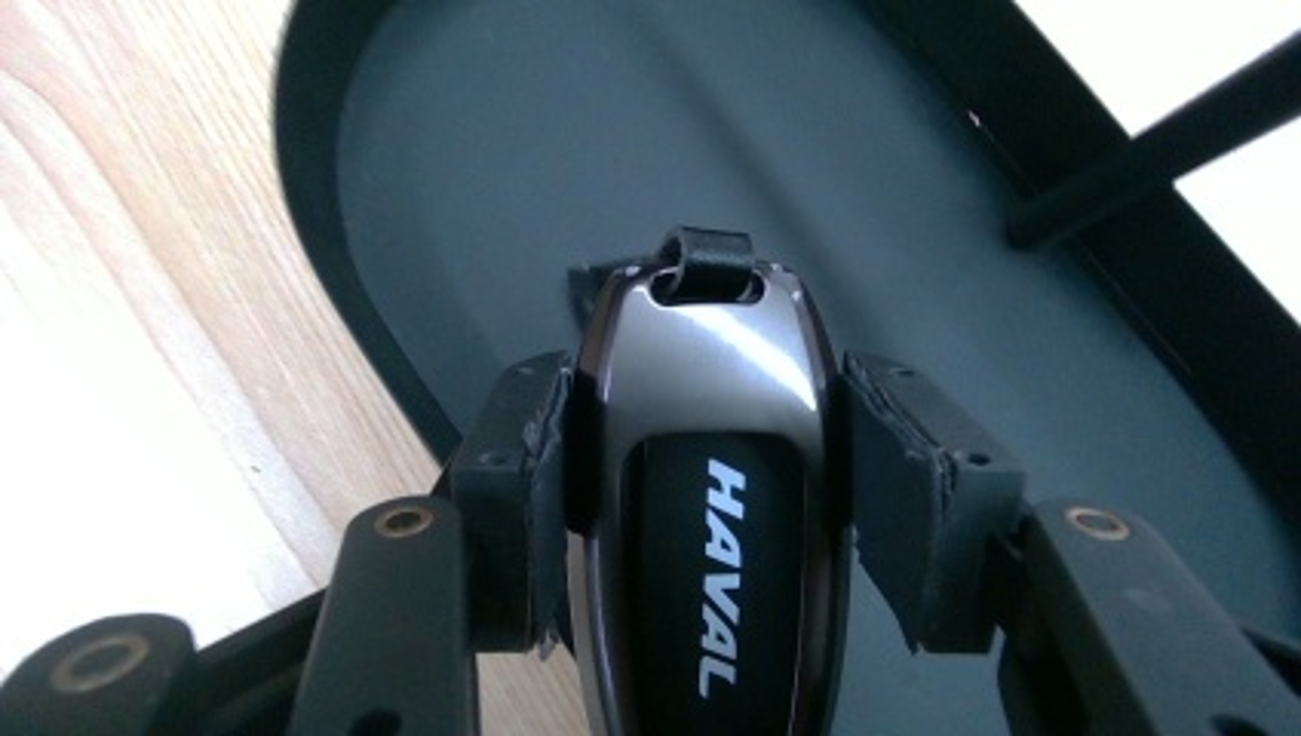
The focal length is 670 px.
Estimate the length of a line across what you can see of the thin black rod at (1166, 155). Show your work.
Actual size ≈ 1.0 cm
Edge pixels: (1151, 130), (1180, 177)
Size in pixels = √((1180 − 1151)² + (177 − 130)²) = 55 px
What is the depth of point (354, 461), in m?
0.15
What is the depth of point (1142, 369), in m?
0.16
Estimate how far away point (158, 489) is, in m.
0.15
